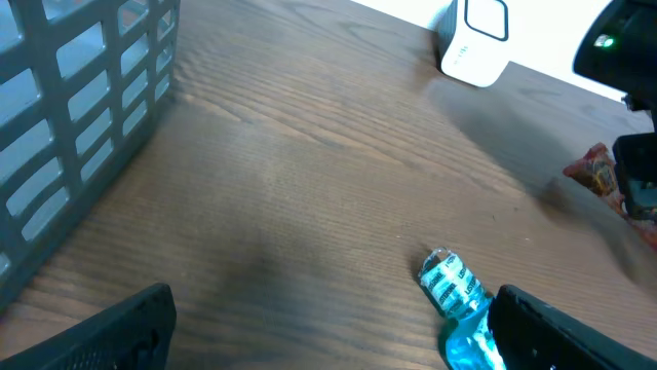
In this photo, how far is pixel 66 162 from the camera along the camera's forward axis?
0.499 feet

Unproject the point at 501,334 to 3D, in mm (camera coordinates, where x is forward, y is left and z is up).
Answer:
(91, -47, -41)

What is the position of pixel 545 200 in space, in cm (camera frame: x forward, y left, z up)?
(37.1, -24.1, -1.7)

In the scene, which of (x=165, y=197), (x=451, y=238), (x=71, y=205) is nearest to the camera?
(x=71, y=205)

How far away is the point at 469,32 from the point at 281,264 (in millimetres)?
373

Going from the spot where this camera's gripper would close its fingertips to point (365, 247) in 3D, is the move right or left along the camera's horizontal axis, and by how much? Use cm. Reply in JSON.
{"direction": "right", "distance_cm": 2.8}

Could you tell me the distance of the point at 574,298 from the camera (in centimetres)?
29.5

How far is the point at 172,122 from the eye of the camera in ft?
0.865

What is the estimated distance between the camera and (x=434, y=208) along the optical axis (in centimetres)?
30.5

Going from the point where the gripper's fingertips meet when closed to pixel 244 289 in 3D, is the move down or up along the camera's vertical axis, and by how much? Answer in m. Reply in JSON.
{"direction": "down", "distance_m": 0.030}

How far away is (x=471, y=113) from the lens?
427 millimetres

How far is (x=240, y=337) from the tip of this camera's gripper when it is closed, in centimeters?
11.9

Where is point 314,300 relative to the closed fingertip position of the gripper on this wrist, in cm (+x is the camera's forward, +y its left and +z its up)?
(12.2, 1.0, -4.1)

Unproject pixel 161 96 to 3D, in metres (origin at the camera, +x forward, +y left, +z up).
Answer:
(0.241, 0.123, 0.065)

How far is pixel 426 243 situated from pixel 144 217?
21.2 centimetres

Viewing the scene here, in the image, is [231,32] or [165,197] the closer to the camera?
[165,197]

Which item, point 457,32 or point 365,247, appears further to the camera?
point 457,32

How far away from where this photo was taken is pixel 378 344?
0.214 meters

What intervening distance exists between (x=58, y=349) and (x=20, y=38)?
0.094 m

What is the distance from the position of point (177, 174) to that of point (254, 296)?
0.104 meters

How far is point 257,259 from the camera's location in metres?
0.221

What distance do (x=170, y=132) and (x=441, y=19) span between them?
0.439 metres

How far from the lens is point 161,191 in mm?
227

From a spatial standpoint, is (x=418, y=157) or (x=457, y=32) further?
(x=457, y=32)

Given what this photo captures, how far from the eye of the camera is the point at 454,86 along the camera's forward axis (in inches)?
17.87

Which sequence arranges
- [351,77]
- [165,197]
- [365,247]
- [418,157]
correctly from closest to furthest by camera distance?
1. [165,197]
2. [365,247]
3. [418,157]
4. [351,77]

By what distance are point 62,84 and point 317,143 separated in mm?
200
